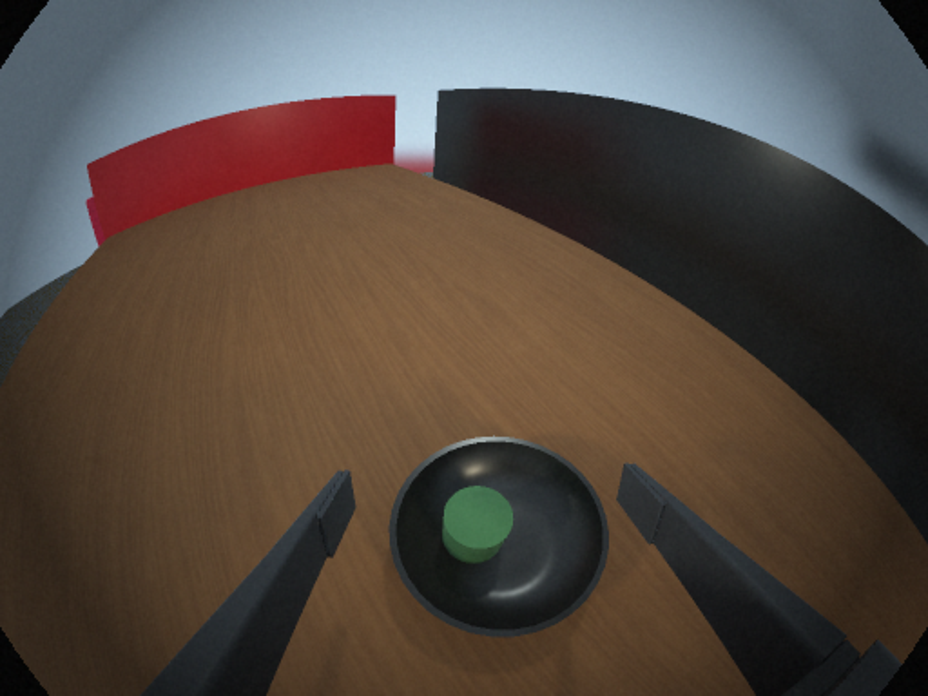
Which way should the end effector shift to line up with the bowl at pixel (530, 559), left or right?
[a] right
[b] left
a
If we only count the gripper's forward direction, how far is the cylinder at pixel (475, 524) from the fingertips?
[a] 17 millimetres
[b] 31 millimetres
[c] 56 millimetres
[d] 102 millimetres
a
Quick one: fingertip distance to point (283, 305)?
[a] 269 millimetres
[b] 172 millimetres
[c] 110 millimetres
a
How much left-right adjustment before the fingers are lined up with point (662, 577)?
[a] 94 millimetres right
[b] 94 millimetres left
a
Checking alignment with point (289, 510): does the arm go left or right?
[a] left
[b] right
a
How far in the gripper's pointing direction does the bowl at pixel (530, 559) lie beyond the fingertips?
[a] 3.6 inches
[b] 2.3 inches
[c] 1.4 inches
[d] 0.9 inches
d
